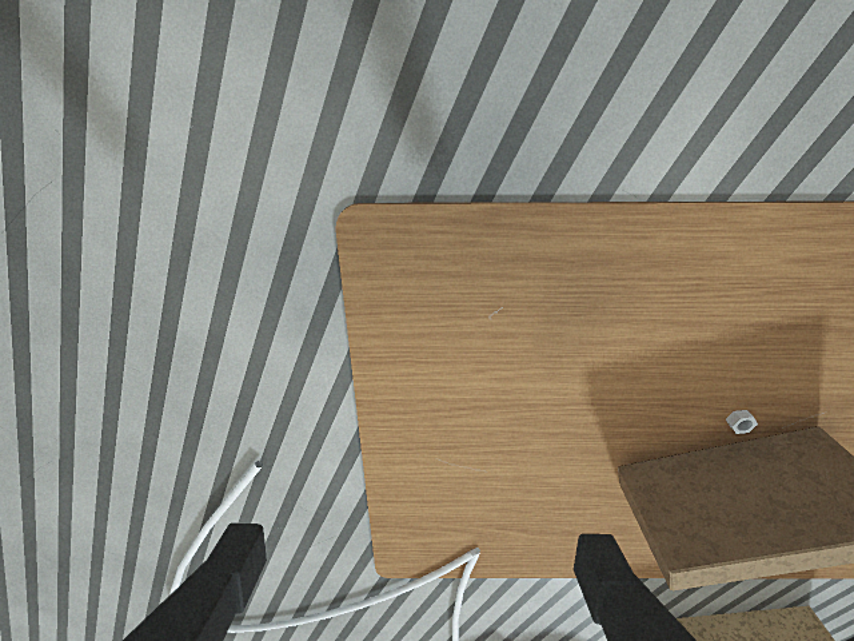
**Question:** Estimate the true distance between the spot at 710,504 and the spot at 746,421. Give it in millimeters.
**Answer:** 43

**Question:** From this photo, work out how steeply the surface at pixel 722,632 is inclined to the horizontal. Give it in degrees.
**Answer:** 90

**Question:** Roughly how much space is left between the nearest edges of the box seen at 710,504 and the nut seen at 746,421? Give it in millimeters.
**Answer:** 11

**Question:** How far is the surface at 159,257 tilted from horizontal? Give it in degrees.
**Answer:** 0

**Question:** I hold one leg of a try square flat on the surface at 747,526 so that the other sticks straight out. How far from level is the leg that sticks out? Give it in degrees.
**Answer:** 0

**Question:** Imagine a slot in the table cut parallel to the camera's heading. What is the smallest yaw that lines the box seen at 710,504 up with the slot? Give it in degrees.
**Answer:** 72

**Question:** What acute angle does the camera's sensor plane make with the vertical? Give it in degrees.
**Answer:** 60

